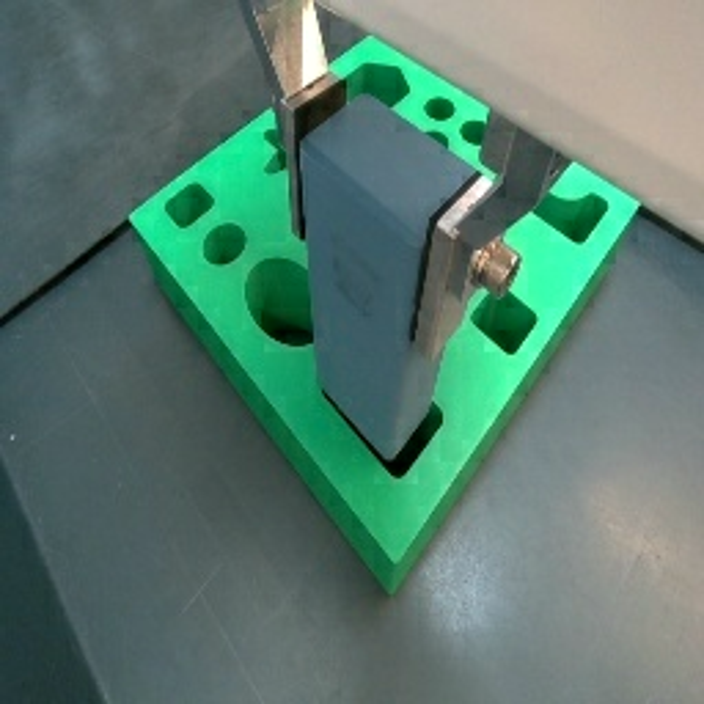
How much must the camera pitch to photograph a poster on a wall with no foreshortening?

Around 55 deg

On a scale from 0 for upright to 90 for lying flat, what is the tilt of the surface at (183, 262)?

Around 90 deg

